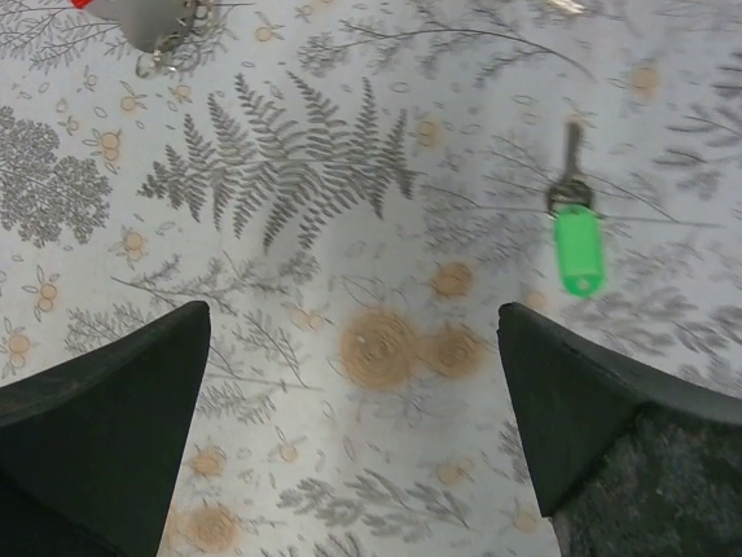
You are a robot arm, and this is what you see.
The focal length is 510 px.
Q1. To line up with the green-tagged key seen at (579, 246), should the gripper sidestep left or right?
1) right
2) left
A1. 1

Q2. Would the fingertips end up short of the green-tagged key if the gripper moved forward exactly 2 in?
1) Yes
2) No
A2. 1

